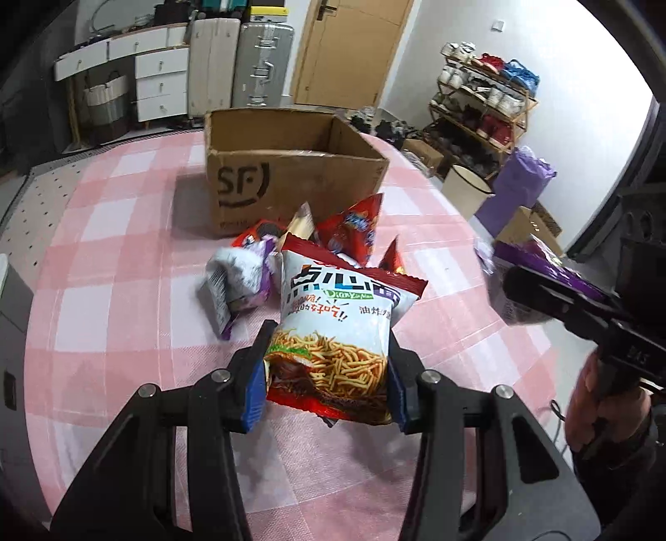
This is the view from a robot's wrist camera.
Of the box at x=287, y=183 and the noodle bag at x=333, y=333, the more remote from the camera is the box.
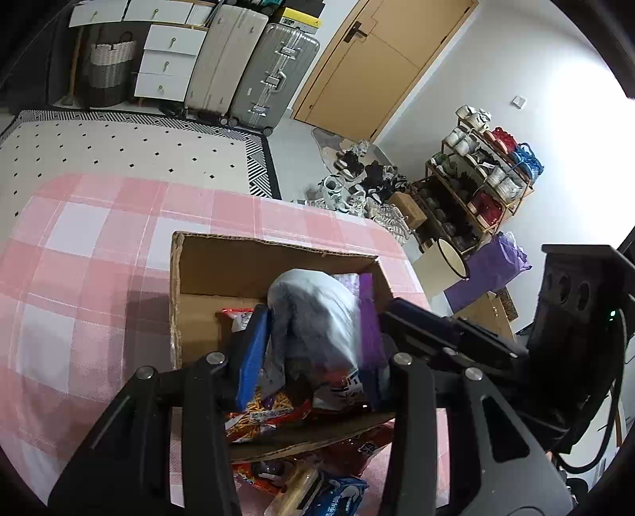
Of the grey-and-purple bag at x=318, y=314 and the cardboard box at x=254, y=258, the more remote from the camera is the cardboard box.
